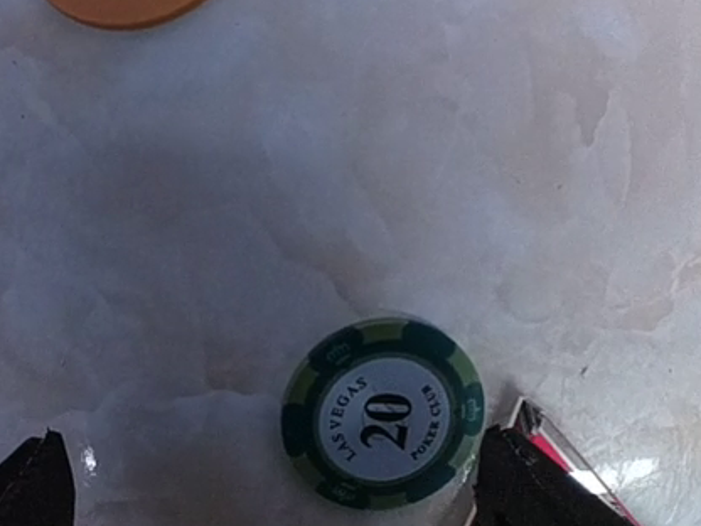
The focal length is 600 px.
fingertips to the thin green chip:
Right 0.02 m, then up 0.00 m, then forward 0.01 m.
